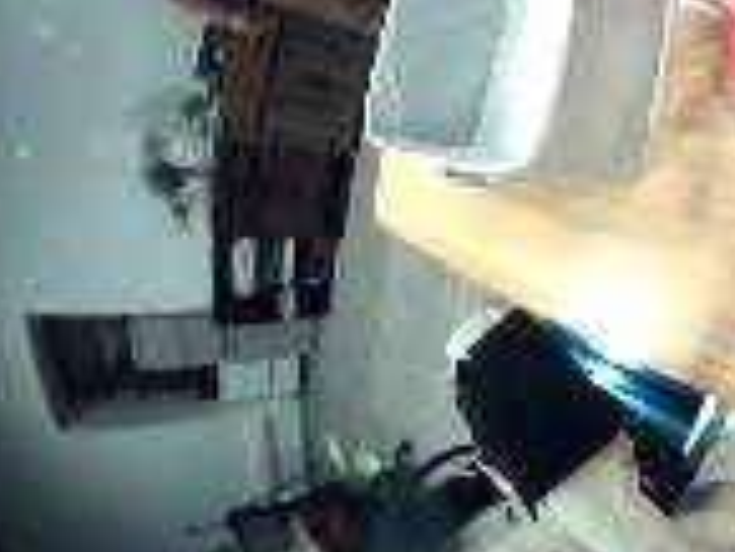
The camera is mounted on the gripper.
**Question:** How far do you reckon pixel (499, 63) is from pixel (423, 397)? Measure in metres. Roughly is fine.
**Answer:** about 1.9 meters

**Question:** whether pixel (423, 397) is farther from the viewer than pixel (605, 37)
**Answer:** yes

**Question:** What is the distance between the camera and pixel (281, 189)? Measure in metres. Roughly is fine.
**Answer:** about 2.5 meters

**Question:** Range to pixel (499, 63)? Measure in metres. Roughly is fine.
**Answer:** about 0.4 meters

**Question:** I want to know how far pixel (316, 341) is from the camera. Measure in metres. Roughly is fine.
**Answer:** about 3.3 meters

